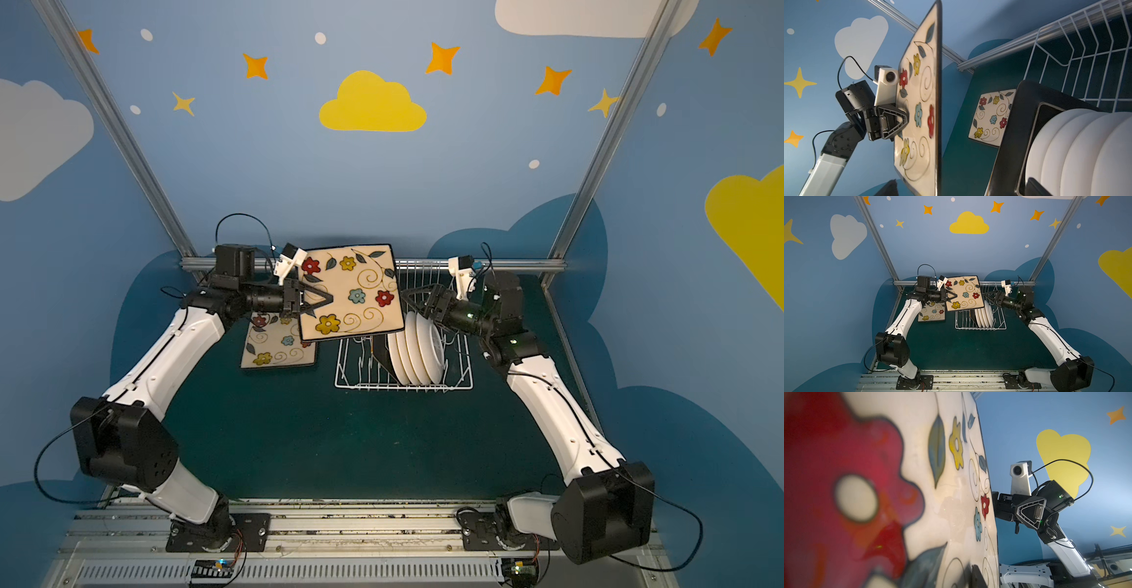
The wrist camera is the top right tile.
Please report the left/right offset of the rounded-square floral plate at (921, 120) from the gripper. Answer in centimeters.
4.9 centimeters to the left.
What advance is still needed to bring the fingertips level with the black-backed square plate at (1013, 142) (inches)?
4.3 inches.
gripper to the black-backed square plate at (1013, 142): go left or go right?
Right.
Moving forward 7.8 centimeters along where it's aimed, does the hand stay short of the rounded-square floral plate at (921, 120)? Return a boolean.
True
